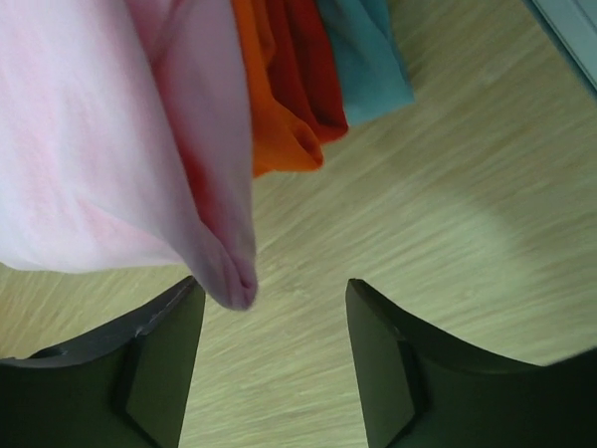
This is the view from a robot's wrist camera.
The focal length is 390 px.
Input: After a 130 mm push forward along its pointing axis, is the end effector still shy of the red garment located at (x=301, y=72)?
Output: No
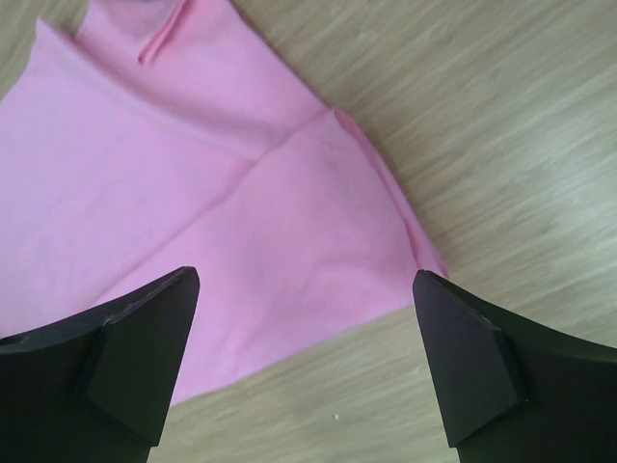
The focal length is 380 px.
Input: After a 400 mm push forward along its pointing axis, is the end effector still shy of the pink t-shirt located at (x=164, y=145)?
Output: No
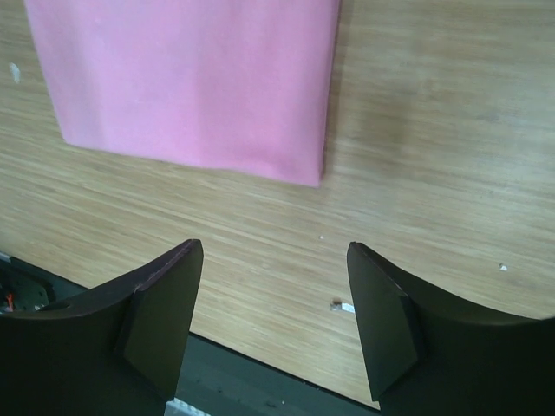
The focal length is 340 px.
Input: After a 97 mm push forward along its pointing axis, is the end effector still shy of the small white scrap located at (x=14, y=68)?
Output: Yes
